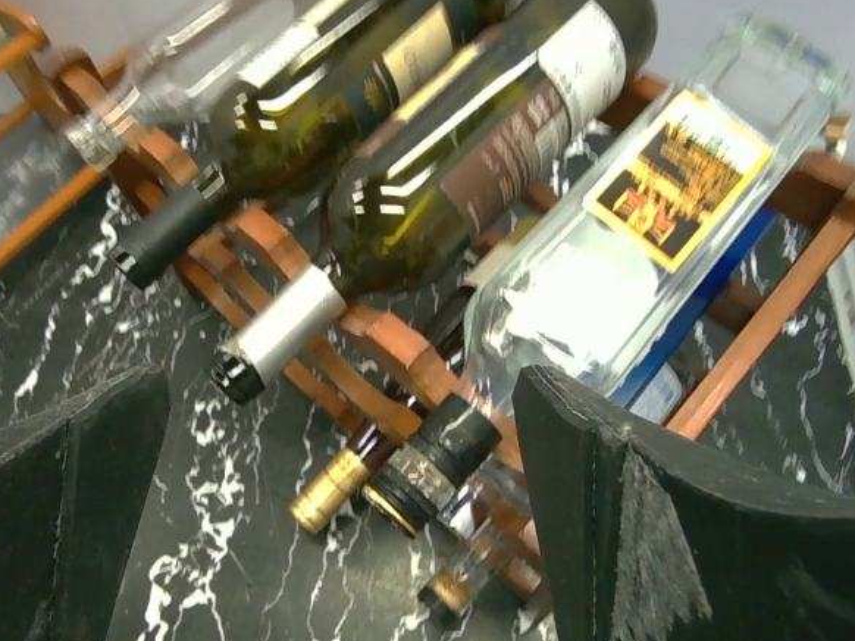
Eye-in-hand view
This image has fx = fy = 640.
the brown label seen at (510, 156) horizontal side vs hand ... right
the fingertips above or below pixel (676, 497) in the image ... above
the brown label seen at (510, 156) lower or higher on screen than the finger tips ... higher
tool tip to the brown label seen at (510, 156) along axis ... 15.9 cm
